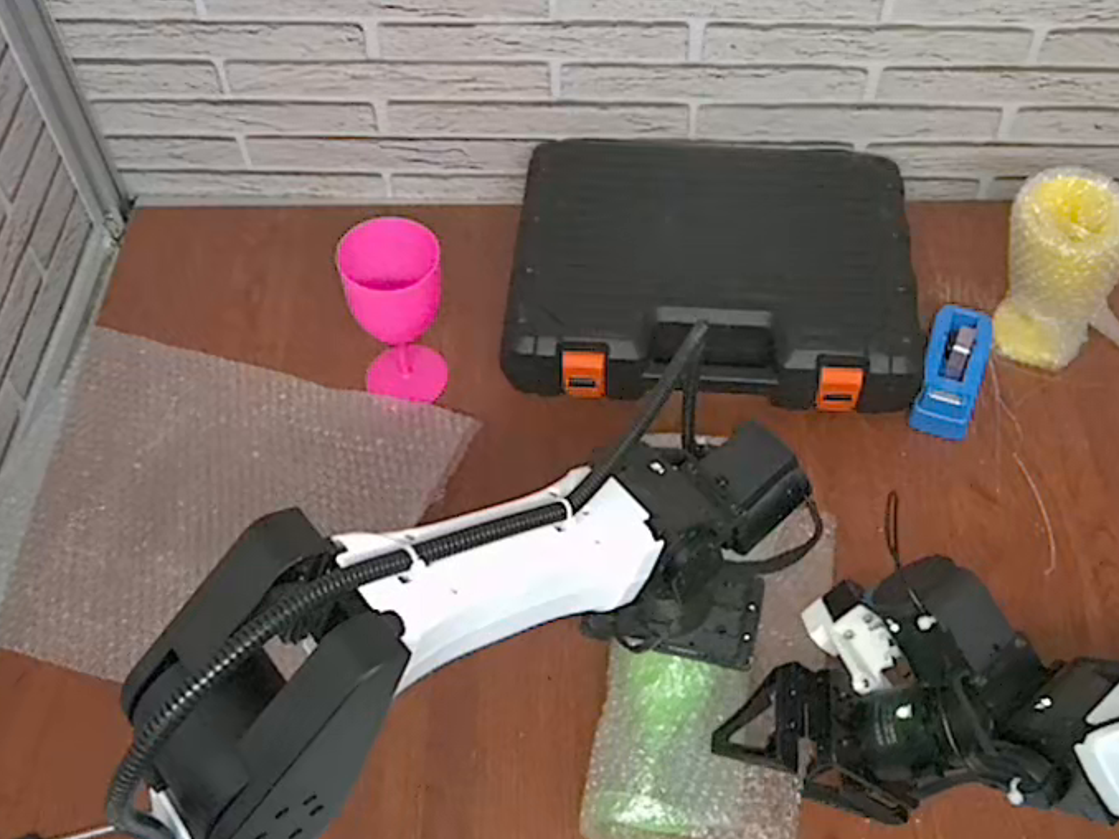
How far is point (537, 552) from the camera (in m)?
0.568
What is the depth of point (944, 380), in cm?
105.0
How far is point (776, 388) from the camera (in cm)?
103.6
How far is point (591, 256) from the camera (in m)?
1.132
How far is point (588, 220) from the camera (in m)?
1.131
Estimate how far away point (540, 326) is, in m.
1.036
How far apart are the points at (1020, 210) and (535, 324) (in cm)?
42.4
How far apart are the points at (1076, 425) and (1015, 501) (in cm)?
10.8
